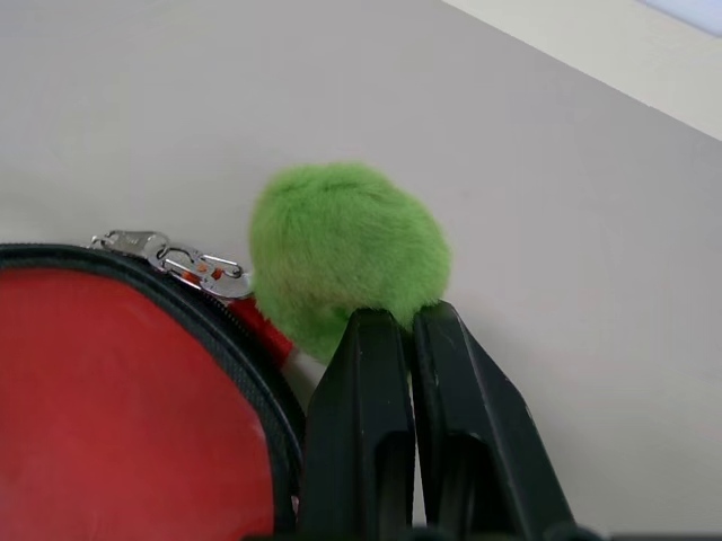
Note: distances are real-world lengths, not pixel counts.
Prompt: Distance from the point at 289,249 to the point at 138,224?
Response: 10.7 centimetres

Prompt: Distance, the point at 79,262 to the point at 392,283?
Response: 11.9 centimetres

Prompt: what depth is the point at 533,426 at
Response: 6.3 centimetres

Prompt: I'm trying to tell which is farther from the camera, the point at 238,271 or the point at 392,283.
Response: the point at 238,271

